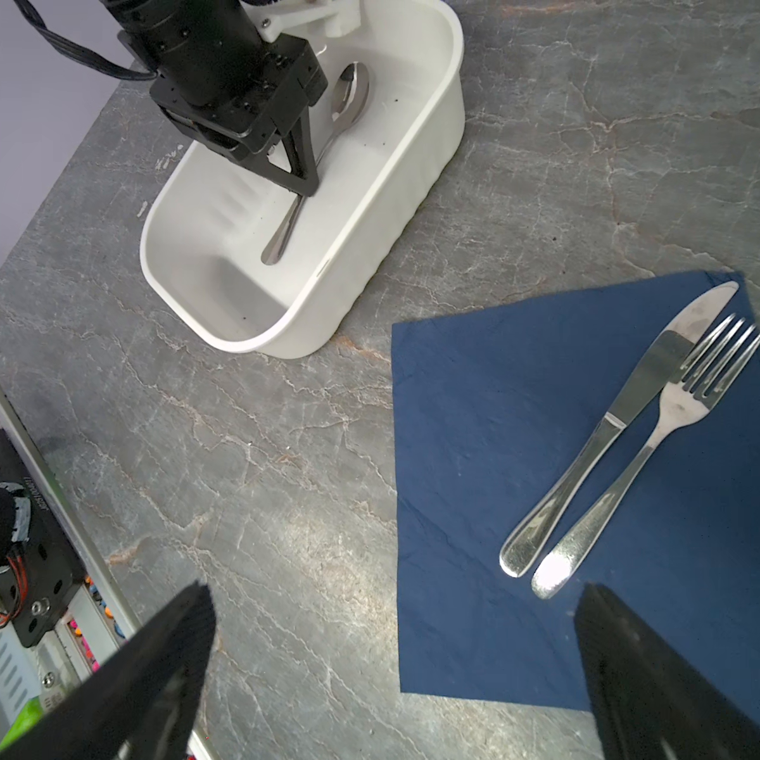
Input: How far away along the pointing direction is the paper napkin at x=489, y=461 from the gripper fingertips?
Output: 0.138 m
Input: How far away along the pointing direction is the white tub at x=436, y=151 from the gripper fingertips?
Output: 0.245 m
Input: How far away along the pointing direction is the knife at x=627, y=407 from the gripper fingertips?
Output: 0.134 m
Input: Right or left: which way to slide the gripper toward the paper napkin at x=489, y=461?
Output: right
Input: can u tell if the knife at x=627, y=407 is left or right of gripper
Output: right
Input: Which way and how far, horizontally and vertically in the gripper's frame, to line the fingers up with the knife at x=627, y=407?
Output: right: 0.130 m and down: 0.036 m
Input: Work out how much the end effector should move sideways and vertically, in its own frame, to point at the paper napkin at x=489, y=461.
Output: right: 0.059 m and down: 0.072 m
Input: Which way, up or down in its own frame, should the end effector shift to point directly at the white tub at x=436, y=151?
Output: up
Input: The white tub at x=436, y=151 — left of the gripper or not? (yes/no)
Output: no
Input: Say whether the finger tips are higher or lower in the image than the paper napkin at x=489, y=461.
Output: lower
